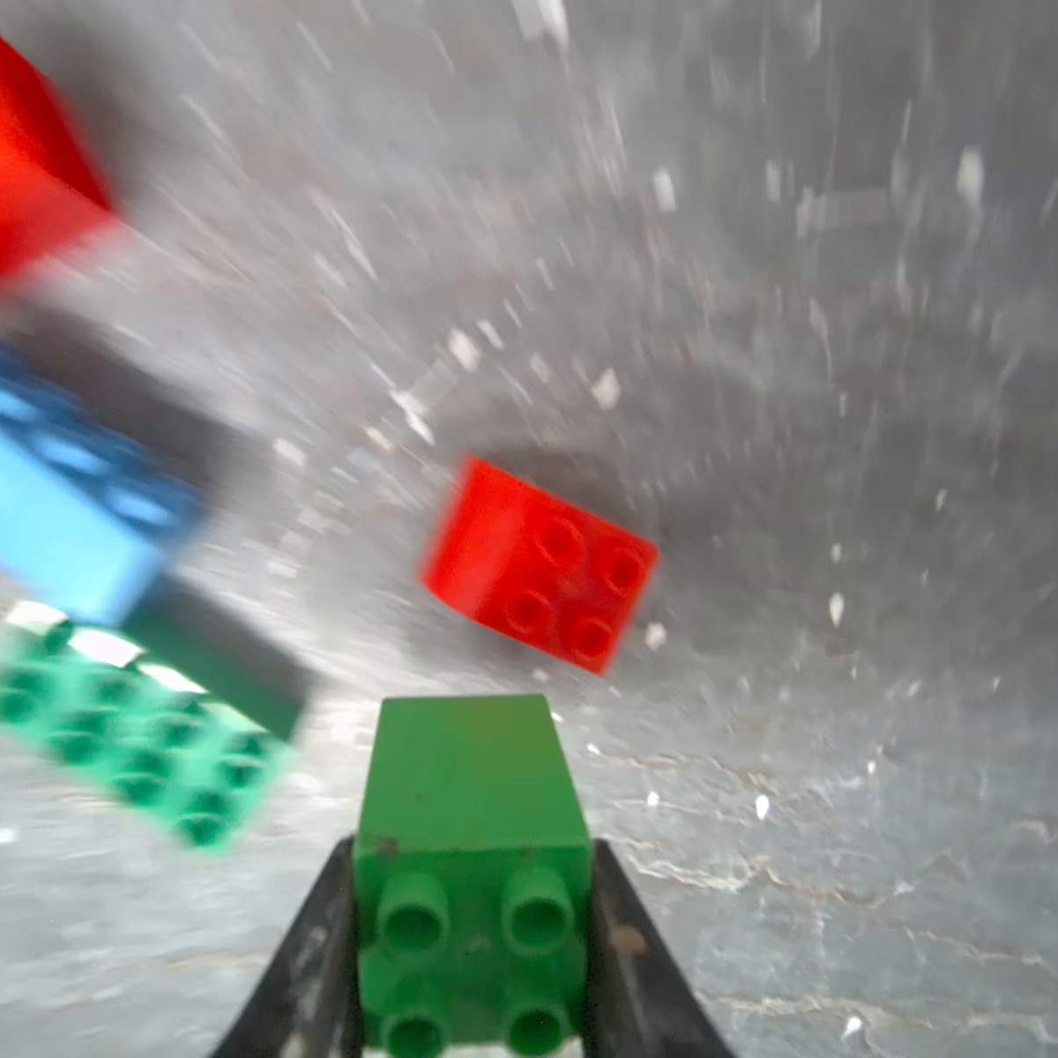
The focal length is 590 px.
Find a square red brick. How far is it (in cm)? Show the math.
Position in the image: (540, 565)
Endpoints: (442, 522), (633, 616)
Size in pixels = √((633 − 442)² + (616 − 522)²) = 213 px
True size ≈ 4.9 cm
Depth = focal length × true size ÷ size in pixels = 590 × 4.9 ÷ 213 = 13.6 cm
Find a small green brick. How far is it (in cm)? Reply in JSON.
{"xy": [473, 778], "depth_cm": 9.1}
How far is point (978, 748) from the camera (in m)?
0.17
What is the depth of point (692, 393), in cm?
15.0
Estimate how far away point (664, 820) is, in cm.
16.8
